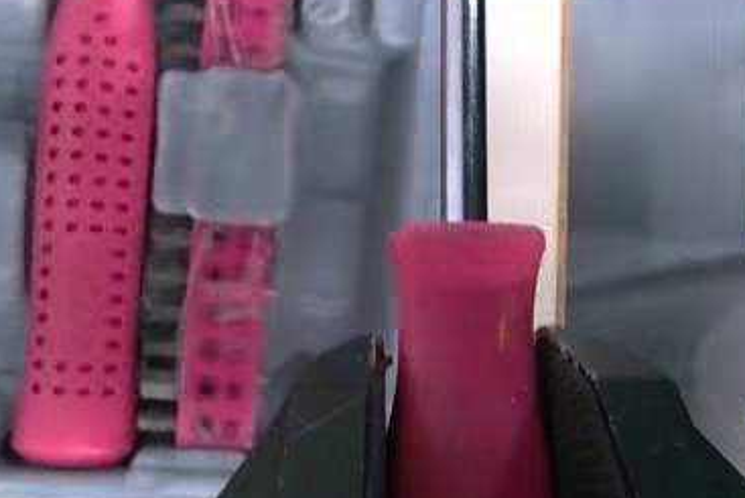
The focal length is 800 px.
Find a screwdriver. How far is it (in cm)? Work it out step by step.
Location: (72, 423)
Opposite edges: (40, 134), (151, 142)
Size in the image = √((151 - 40)² + (142 - 134)²) = 111 px
Real size ≈ 2.1 cm
Depth = focal length · real size / size in the image = 800 · 2.1 / 111 = 15.1 cm
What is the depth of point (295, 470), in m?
0.067
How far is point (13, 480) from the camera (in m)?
0.147
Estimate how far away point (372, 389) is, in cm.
8.0
